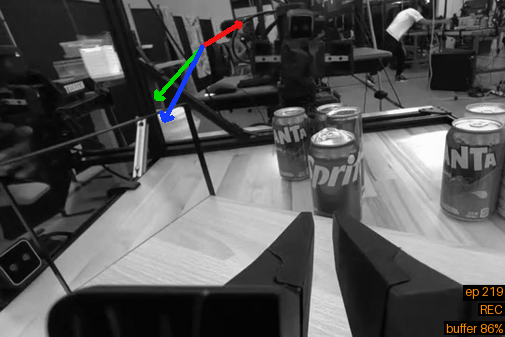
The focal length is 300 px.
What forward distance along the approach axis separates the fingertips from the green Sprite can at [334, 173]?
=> Close to 22.6 centimetres.
